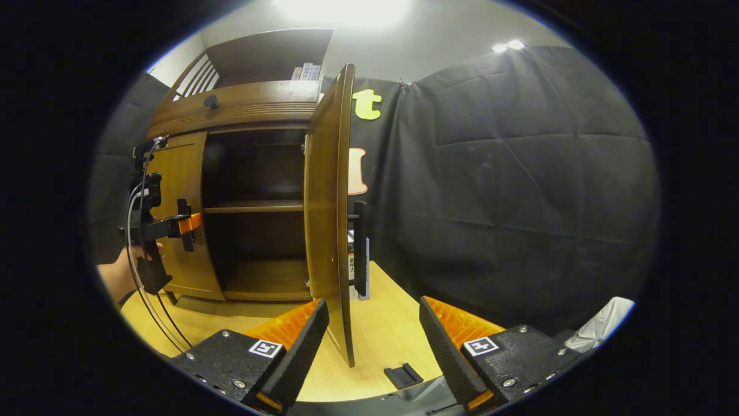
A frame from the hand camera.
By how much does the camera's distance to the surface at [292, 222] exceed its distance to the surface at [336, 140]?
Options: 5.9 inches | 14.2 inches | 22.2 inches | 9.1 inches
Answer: 22.2 inches
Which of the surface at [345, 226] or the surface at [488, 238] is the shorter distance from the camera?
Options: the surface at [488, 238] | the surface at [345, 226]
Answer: the surface at [345, 226]
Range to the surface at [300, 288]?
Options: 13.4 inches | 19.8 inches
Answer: 19.8 inches
